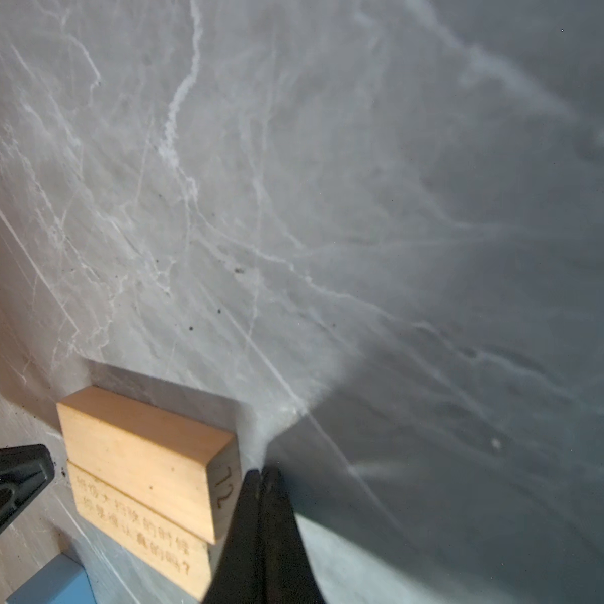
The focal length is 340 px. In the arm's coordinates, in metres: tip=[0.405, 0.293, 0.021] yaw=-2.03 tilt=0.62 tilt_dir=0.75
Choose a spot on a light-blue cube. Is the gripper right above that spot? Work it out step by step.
Light-blue cube: pixel (60, 584)
Where the gripper would land: (268, 476)
Offset right in the image ~ -0.126 m
Offset up in the image ~ -0.117 m
Image right, in the arm's axes = (cos(yaw), sin(yaw)) = (cos(-2.03), sin(-2.03)) = (-0.443, -0.896)
Image up, in the arm's axes = (-sin(yaw), cos(yaw)) = (0.896, -0.443)
Move = offset right * image right + offset up * image up = -0.126 * (-0.443, -0.896) + (-0.117) * (0.896, -0.443) = (-0.049, 0.165) m
Target = tip + move = (0.405, 0.293) + (-0.049, 0.165) = (0.356, 0.458) m
Distance to move = sqrt((-0.049)**2 + 0.165**2) = 0.172 m
Lined up (within 0.02 m)? 0.172 >= 0.02, so no
